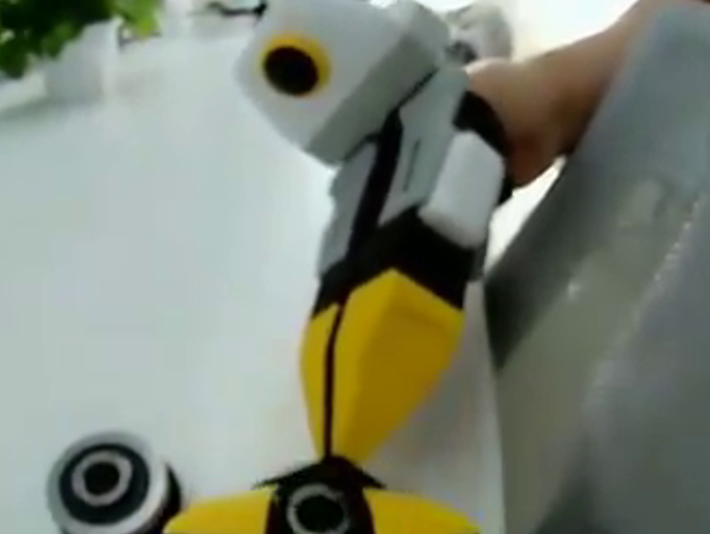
Point [348, 504] has a depth from the camera of 11.5 centimetres.
The z-distance from the camera to point [194, 90] is 65.2 centimetres.
Measured from the camera, point [150, 85] is 70.0 centimetres away.
Measured point to point, point [189, 474] and point [252, 87] are 14.8 centimetres apart.
